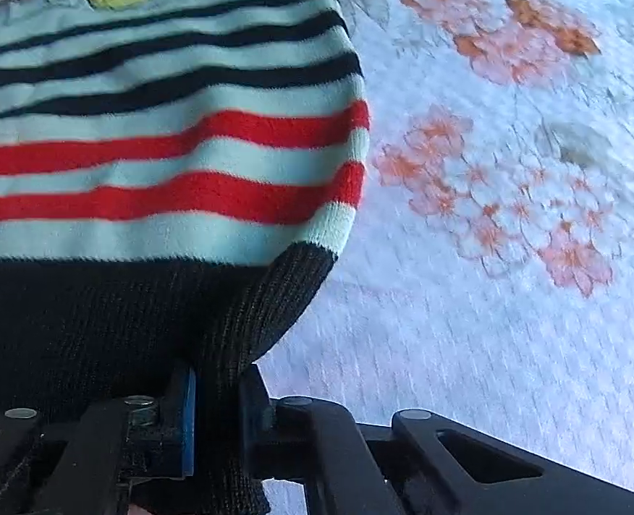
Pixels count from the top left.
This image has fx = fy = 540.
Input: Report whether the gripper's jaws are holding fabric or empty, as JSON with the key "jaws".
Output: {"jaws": "holding fabric"}
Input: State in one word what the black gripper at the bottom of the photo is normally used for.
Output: Grasping
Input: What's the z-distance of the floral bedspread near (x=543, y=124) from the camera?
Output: 9.2 inches
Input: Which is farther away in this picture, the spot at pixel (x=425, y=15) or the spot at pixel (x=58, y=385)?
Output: the spot at pixel (x=425, y=15)
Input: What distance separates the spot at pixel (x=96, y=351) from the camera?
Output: 6.7 inches
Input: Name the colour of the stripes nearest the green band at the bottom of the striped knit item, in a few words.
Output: No green band; it's black.
